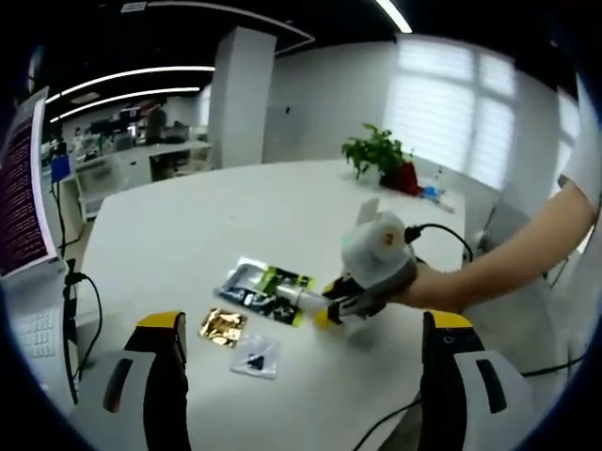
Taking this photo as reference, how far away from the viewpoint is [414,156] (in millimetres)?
2120

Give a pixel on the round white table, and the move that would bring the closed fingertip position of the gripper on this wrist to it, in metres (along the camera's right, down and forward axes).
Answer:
(235,216), offset (-0.207, -0.074, 0.454)

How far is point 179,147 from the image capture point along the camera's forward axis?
6.458ft

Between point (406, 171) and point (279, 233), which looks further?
point (406, 171)

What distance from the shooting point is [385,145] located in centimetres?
98.2

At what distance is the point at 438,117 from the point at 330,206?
2.177 meters

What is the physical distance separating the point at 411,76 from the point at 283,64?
2501 mm

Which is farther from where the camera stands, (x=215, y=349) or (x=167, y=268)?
(x=167, y=268)

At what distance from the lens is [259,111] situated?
8.651 ft

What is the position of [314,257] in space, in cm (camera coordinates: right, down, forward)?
(2.2, 7.7, 45.3)

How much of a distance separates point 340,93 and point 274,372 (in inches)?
125.87

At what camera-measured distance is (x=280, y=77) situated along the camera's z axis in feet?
10.196

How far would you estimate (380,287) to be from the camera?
7.82 inches

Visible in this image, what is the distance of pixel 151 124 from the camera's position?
249.2 centimetres

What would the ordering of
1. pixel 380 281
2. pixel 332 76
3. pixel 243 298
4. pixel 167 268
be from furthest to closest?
1. pixel 332 76
2. pixel 167 268
3. pixel 243 298
4. pixel 380 281

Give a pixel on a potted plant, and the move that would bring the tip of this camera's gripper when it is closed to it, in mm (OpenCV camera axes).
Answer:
(382,155), offset (415, -417, 838)

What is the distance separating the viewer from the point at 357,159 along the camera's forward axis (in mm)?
1046

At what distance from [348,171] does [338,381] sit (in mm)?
1320

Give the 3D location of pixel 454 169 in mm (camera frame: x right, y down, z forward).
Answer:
(1779, -650, 1811)
